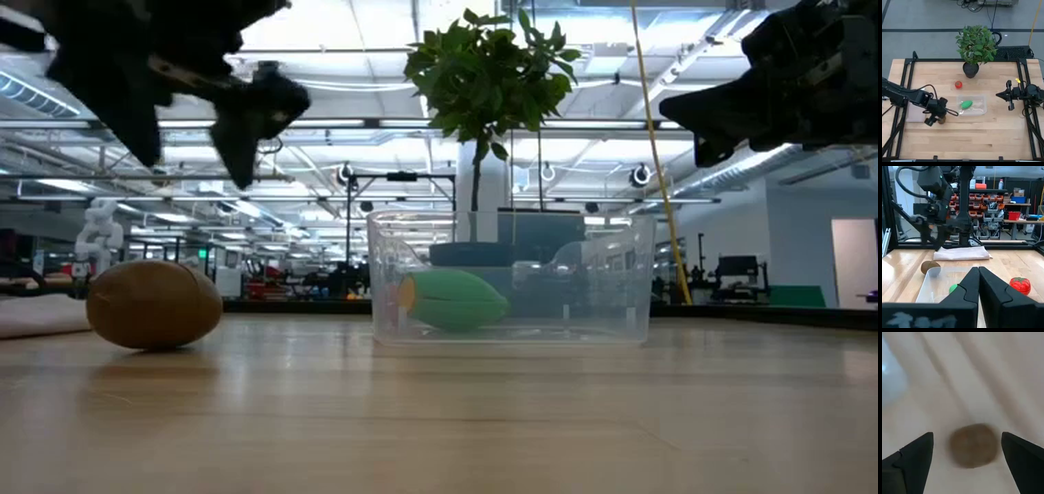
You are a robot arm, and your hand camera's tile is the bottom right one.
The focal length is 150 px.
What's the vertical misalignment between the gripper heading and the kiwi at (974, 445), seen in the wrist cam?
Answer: Down 3.6 cm.
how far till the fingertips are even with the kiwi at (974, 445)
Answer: 5.1 cm.
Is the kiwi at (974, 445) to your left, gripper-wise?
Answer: No.
